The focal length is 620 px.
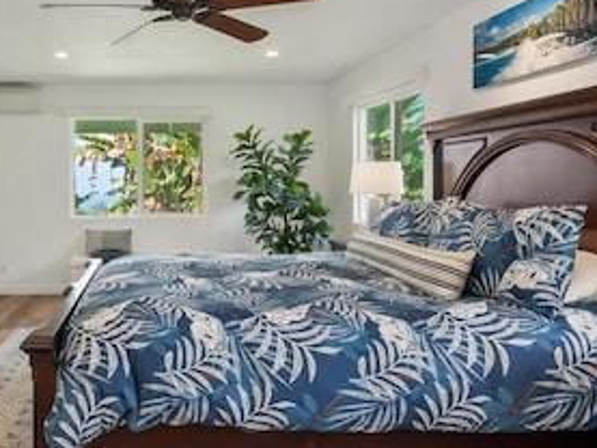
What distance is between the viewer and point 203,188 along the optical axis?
6.64 metres

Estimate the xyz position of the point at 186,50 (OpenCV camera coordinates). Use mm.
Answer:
(-921, -1399, 4908)

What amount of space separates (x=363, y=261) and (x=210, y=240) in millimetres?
3422

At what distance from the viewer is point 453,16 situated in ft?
14.0

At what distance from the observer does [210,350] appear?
80.5 inches

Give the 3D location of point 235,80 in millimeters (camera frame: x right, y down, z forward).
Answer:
(-675, -1472, 6355)

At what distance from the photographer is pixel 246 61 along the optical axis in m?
5.43

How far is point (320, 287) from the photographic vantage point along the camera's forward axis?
2805 millimetres

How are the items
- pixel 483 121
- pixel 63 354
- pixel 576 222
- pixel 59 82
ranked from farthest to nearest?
pixel 59 82 > pixel 483 121 > pixel 576 222 > pixel 63 354

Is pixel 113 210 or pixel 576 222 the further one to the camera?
pixel 113 210

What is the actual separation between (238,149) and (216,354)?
4458 mm

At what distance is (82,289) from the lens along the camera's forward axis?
276cm

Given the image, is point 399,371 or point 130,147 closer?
point 399,371

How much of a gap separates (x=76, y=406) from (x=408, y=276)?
1618 millimetres

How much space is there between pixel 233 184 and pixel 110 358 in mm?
4802

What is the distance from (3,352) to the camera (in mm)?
4058

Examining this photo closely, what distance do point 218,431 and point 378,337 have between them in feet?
2.07

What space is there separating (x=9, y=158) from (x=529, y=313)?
542 cm

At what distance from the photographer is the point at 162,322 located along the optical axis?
206 centimetres

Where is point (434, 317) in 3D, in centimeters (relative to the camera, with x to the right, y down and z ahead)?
(45, 33, 234)

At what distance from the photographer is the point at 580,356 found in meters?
2.32

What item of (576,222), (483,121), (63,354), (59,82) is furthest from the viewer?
(59,82)
